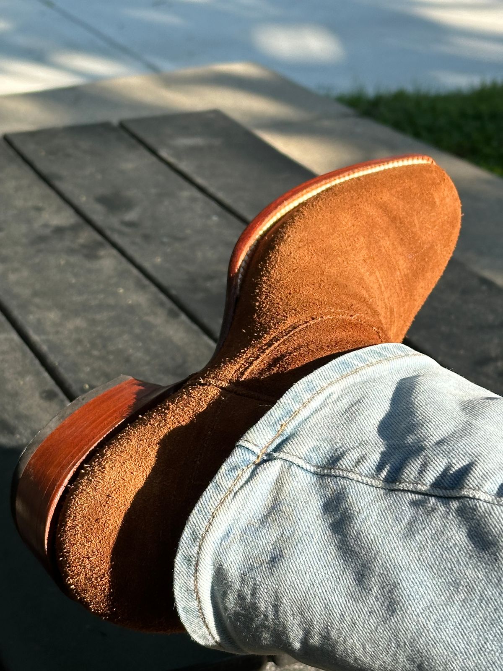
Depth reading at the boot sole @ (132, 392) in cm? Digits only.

66.5

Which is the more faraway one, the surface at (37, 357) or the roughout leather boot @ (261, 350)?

surface at (37, 357)

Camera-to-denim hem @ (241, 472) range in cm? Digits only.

55.1

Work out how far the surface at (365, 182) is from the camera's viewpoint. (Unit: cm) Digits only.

79.2

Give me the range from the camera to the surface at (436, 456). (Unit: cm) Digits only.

52.5

